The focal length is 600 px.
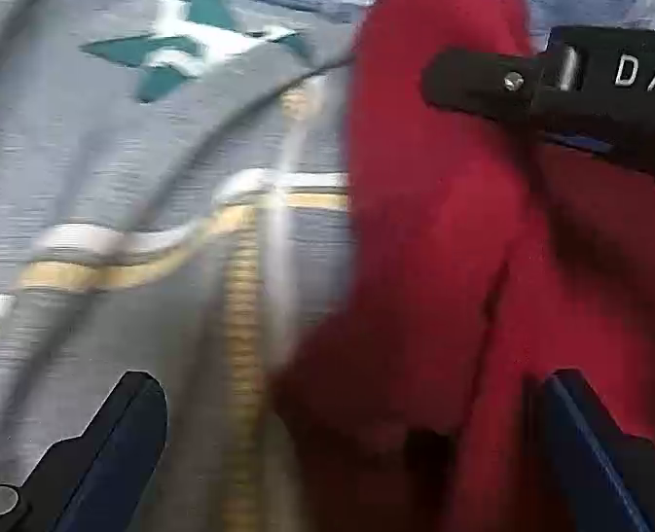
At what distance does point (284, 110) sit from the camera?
7.71 inches

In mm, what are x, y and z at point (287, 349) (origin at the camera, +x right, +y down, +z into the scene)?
(-10, 22, 157)

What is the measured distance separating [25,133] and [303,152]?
9.2 cm

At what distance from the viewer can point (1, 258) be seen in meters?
0.140

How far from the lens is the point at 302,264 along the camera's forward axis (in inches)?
6.72

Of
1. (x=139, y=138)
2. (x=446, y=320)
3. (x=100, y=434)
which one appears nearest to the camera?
(x=100, y=434)

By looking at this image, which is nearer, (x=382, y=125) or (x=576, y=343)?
(x=576, y=343)

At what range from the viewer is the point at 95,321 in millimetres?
142

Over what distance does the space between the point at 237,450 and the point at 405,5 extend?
0.138 meters

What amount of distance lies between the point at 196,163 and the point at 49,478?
10.9cm

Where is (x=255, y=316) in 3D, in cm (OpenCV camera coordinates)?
(-1.9, 1.4, 16.0)

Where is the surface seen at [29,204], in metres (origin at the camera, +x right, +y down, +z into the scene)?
(-0.082, -0.016, 0.152)

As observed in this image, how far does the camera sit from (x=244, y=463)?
140mm

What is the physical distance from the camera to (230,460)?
139 mm

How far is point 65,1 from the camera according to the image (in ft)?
0.723

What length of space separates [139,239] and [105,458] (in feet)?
0.259

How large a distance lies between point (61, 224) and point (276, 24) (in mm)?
144

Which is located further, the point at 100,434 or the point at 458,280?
the point at 458,280

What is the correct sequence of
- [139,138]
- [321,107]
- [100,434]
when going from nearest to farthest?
[100,434] → [139,138] → [321,107]

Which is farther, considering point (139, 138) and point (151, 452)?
point (139, 138)

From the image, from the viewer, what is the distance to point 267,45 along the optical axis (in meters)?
0.203

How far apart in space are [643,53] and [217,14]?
195 millimetres

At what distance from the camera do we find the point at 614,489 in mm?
79
